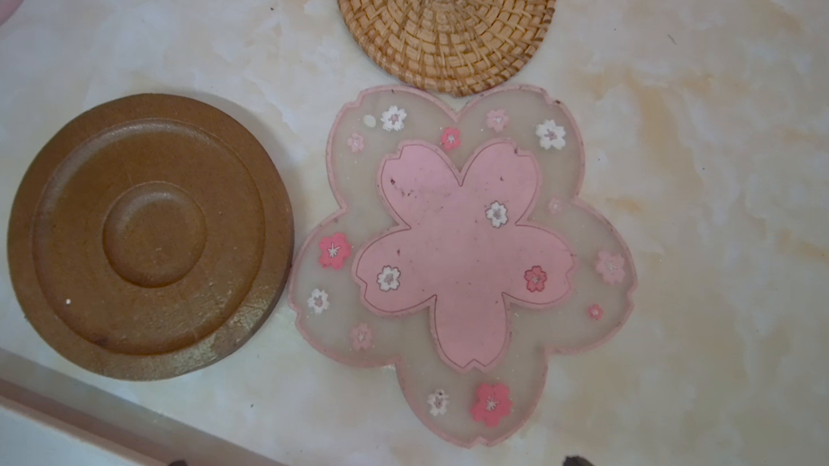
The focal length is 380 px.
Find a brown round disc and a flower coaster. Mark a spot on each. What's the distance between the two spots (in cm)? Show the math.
Brown round disc: pixel (150, 219), depth ≈ 15.9 cm
Flower coaster: pixel (463, 273), depth ≈ 17.0 cm
Difference in the image plane ≈ 13.5 cm
Depth difference = 17.0 - 15.9 = 1.1 cm
Straight-line distance = √(difference in the image plane² + depth difference²) = √(13.5² + 1.1²) = 13.5 cm
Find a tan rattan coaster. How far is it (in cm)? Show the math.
Location: (447, 7)
Edges: (344, 18), (551, 18)
Apparent size = 551 - 344 = 207 px
True size ≈ 9.9 cm
Distance = focal length · true size / apparent size = 380 · 9.9 / 207 = 18.2 cm
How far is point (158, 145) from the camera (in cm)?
15.9
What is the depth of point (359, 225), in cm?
17.0
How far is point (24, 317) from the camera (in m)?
0.155
